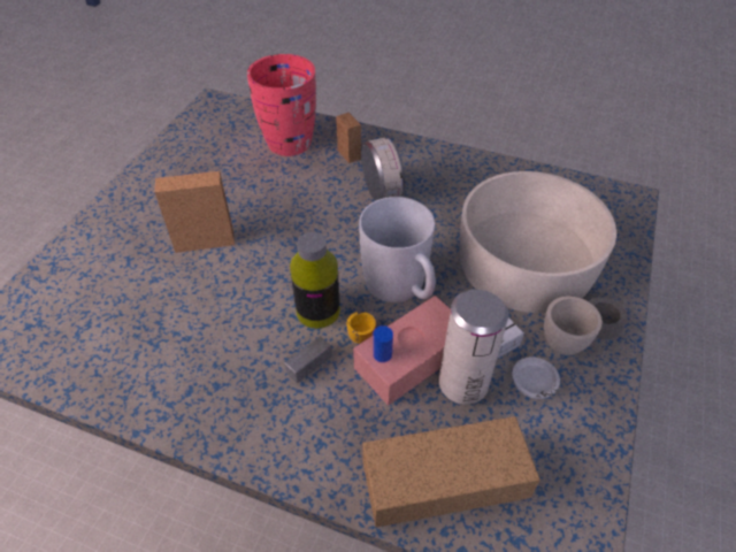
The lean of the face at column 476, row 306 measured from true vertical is 90 deg.
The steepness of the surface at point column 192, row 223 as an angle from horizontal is 90 deg.
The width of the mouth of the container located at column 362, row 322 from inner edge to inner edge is 2.5 cm.
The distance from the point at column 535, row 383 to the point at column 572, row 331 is 8.6 cm.
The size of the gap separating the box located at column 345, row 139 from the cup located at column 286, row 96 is 3.3 cm.
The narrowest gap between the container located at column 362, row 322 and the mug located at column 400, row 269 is 3.7 cm.
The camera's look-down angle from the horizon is 49 deg.
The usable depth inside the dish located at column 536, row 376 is 0.7 cm.
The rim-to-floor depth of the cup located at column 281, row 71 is 11.9 cm.
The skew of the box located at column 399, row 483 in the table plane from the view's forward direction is 79 deg.
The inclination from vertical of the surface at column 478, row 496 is 1 deg.
